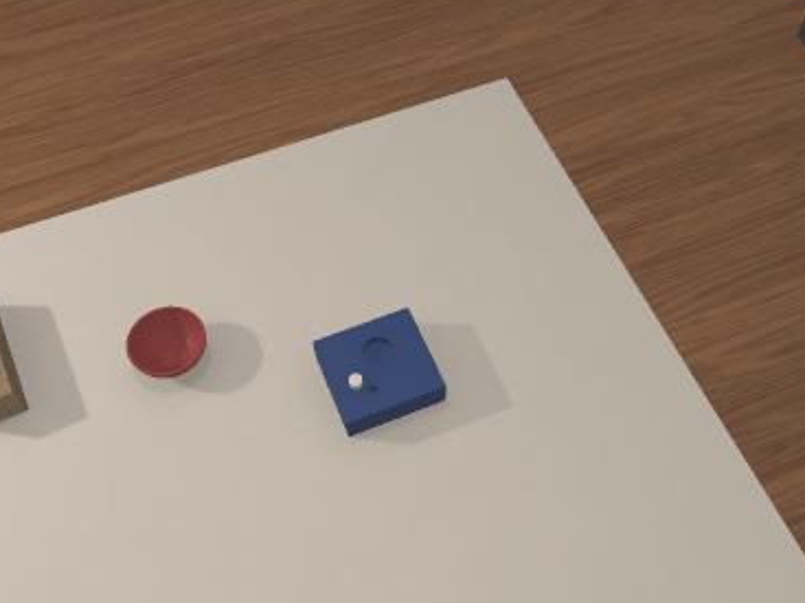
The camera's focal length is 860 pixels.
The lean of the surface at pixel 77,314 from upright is 90°.
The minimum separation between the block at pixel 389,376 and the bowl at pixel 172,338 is 5.3 inches.
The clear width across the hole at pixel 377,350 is 1.5 inches.
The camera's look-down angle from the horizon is 58°.
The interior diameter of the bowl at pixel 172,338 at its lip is 3.7 inches.
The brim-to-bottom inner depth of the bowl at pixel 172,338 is 1.4 inches.
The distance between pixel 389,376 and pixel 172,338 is 11.7 inches.
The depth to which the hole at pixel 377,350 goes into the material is 0.4 inches.
